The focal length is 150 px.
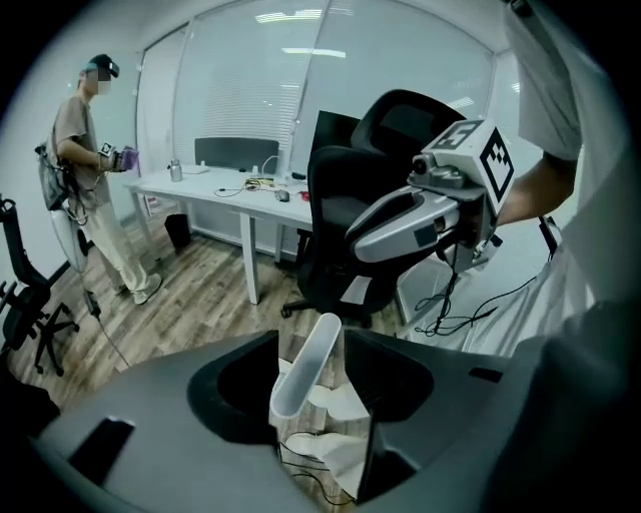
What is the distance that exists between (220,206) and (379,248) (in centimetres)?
71.3

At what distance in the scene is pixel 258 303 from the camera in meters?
1.058

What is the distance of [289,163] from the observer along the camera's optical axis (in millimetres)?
969

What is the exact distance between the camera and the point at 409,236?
0.368ft

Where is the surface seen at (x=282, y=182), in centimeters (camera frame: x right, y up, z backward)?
(-21.2, 44.9, -85.0)

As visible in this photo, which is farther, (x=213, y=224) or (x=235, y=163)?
(x=213, y=224)

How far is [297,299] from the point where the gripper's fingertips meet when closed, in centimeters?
110.9

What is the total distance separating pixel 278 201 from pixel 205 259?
1124 mm

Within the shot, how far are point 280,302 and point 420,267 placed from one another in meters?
1.175

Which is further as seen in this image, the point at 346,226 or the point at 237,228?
the point at 237,228

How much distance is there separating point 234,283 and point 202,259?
474 millimetres

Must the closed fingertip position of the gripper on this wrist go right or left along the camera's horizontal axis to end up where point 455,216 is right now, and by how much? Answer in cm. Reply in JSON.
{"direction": "right", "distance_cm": 11.0}

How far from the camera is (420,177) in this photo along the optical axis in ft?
0.464

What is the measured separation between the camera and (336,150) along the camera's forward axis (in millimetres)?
296

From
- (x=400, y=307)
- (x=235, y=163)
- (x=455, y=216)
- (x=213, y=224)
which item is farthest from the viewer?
(x=213, y=224)

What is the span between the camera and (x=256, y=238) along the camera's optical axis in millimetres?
1421

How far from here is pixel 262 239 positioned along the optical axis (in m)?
1.410

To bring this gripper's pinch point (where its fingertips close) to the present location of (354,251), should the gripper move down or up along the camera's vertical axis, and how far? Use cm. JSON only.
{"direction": "up", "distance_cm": 5.8}

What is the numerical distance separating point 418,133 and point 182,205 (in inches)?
81.78

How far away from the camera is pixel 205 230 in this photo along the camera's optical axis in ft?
4.789

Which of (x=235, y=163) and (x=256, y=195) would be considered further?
(x=235, y=163)

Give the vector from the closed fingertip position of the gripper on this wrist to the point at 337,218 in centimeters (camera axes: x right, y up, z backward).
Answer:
(5.0, 16.8, -33.5)

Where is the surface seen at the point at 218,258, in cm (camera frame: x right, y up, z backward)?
(-94.9, -1.1, -130.1)

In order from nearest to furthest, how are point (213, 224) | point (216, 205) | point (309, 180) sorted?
point (309, 180)
point (216, 205)
point (213, 224)

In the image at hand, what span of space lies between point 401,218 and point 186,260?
1.686 meters

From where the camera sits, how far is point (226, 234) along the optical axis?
1.473m

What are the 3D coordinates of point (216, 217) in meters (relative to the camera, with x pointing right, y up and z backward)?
(-1.045, 0.404, -1.371)
